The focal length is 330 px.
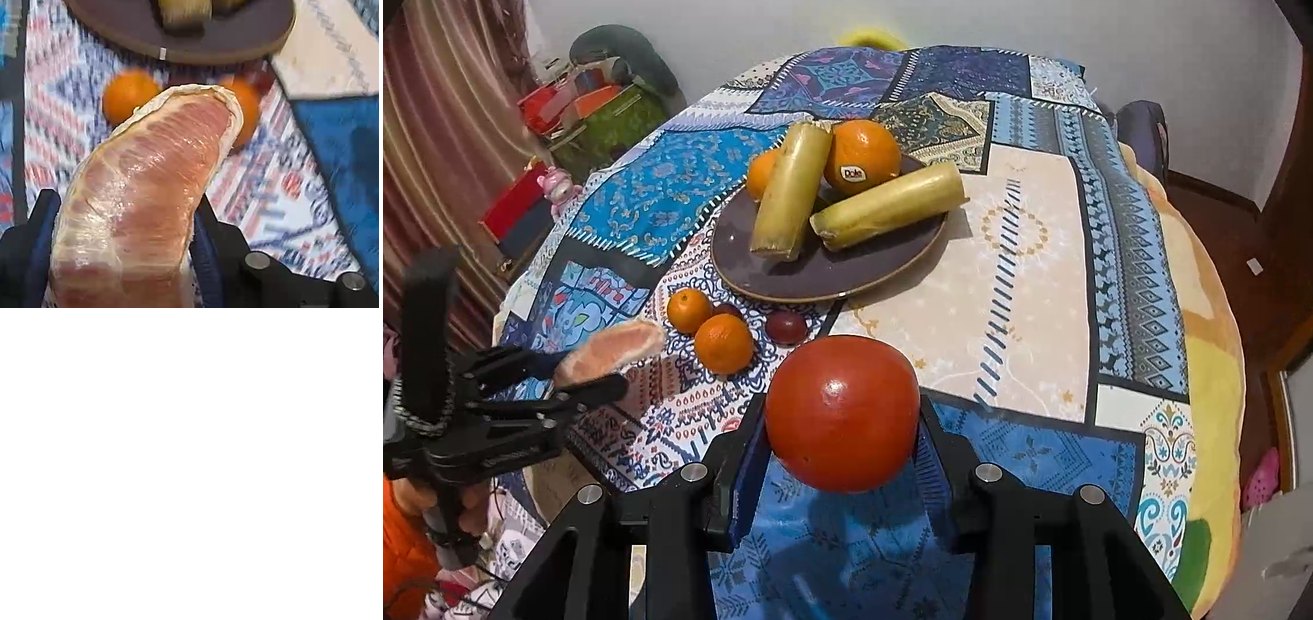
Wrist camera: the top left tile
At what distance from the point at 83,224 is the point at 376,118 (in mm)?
243

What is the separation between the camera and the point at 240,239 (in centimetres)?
9.6

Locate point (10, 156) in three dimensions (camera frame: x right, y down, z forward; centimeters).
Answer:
(-9.2, 0.3, 15.6)

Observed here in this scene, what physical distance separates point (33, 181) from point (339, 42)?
278 millimetres

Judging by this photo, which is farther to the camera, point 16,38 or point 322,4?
point 322,4

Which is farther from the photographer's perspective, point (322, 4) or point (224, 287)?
point (322, 4)

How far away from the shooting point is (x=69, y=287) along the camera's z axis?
0.088 meters

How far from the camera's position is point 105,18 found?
199mm

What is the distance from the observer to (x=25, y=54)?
184 millimetres

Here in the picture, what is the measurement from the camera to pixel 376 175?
8.35 inches

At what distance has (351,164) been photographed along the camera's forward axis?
20.9cm

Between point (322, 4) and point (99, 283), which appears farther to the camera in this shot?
point (322, 4)

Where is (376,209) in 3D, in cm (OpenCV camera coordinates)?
(12.6, 4.0, 19.6)

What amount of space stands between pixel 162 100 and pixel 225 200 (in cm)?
7.6

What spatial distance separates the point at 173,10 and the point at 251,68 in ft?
0.205

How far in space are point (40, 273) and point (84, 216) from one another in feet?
0.072

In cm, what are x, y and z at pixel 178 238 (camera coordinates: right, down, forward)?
(-0.3, 2.5, 9.9)

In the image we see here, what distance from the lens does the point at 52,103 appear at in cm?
17.5

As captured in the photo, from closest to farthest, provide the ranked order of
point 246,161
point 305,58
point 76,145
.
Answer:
point 76,145 → point 246,161 → point 305,58

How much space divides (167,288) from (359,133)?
194 mm

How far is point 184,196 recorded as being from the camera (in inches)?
4.13

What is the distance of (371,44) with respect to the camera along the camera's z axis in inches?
11.59

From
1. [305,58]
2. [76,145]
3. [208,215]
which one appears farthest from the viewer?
[305,58]
